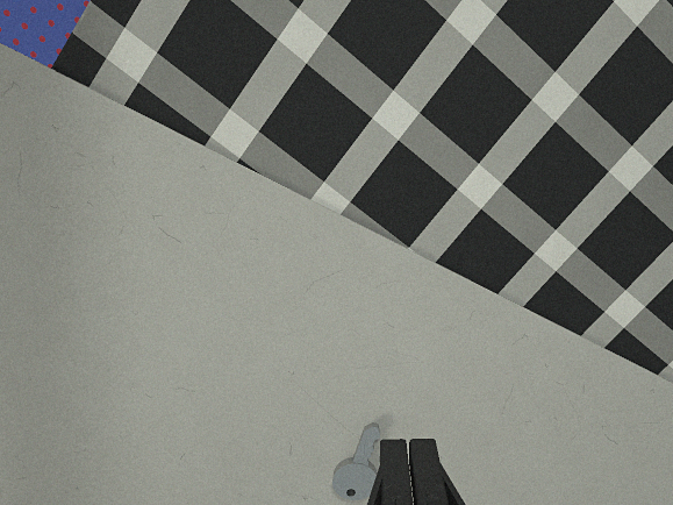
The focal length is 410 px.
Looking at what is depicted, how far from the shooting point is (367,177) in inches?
5.93

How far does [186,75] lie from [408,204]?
8.8 centimetres

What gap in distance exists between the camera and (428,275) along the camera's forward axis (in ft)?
0.518

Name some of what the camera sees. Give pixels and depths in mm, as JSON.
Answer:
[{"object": "key", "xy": [357, 468], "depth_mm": 180}]

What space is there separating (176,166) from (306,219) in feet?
0.160

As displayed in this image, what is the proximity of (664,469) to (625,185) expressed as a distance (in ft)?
0.445

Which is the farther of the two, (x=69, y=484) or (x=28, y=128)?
(x=69, y=484)

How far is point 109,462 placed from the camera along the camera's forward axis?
0.627 ft

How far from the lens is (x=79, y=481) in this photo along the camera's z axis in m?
0.195

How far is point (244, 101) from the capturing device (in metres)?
0.147

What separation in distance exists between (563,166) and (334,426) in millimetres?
140

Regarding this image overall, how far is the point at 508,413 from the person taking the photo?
173 millimetres

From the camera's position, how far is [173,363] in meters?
0.176

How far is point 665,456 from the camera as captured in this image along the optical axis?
0.174 m

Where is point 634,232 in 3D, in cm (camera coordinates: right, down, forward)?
(11.6, -0.8, 14.8)

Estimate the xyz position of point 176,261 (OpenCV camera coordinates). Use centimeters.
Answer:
(-5.9, 0.3, 16.4)

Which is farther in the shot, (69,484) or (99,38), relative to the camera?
(69,484)
